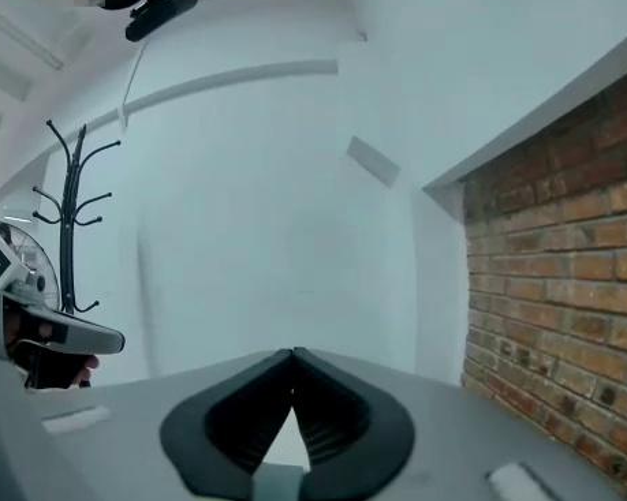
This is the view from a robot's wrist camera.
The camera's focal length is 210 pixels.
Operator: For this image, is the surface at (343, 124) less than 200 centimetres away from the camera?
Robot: yep
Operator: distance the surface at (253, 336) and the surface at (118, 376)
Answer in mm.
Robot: 946
